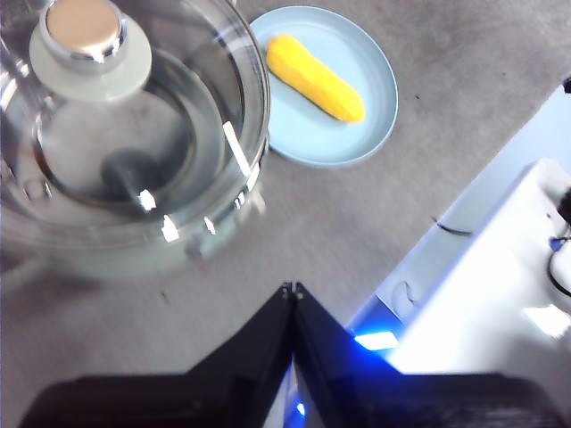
- How much more distant than point column 47, row 243 is point column 84, row 346? No need to be exact. Answer in a sentence.
- That's about 0.10 m.
- What distance separates point column 330, row 104 from the camera? No need to be exact. Tell me briefly.
- Around 0.46 m.
- does point column 288, row 364 sit closer to the lens than point column 438, row 356 does
- Yes
- So is point column 341, row 46 further from the camera than 0.2 m, would you say?
- Yes
- distance from camera to point column 293, row 212? No need to be exact. Answer in a sentence.
- The camera is 0.44 m from point column 293, row 212.
- how far point column 438, row 356 from point column 84, row 346
No need to be exact. Tell me briefly.
- Estimated: 0.35 m.
